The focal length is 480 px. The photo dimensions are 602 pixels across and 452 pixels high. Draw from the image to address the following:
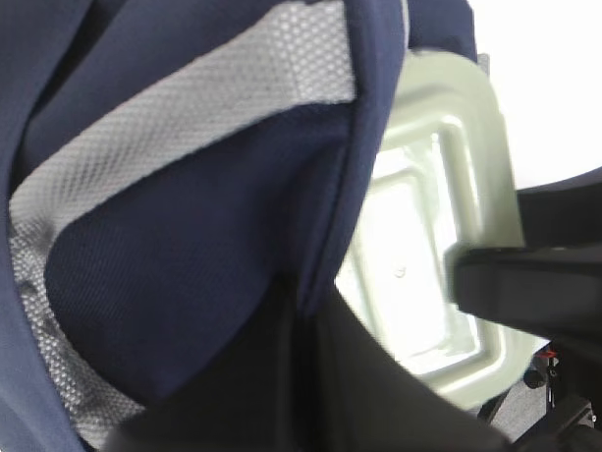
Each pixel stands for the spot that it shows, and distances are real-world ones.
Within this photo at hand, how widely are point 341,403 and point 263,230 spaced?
6.0cm

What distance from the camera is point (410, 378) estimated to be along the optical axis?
0.075m

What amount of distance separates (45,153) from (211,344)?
0.205 feet

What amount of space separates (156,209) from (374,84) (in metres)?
0.060

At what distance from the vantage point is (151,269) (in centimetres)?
12.4

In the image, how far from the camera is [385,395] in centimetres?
6.9

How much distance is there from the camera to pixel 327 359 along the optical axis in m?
0.081

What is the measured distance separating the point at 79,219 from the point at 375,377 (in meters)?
0.085

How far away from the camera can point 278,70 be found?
9.8 centimetres

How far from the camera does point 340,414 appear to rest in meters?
0.063

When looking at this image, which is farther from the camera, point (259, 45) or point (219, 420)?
point (259, 45)

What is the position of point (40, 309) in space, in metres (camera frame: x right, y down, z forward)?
(-0.067, 0.021, 0.125)

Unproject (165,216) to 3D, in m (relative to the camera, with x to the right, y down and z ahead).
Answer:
(-0.034, -0.002, 0.121)

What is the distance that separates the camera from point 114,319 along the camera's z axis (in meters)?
0.128

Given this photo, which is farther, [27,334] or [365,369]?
[27,334]

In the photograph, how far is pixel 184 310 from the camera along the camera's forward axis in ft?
0.410

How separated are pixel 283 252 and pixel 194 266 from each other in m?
0.023

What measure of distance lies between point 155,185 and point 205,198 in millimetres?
13

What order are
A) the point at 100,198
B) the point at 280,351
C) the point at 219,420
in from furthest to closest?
the point at 100,198 > the point at 280,351 > the point at 219,420

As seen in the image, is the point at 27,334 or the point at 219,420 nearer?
the point at 219,420

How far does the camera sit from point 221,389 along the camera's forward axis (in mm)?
69

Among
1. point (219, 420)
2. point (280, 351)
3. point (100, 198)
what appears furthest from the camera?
point (100, 198)

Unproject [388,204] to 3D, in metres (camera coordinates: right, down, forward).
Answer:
(0.026, -0.006, 0.145)
